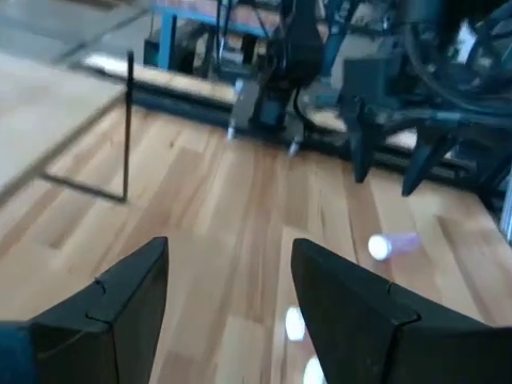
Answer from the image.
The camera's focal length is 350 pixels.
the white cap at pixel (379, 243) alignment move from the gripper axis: Right by 19.1 centimetres / down by 13.4 centimetres
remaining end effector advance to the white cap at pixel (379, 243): 26.0 centimetres
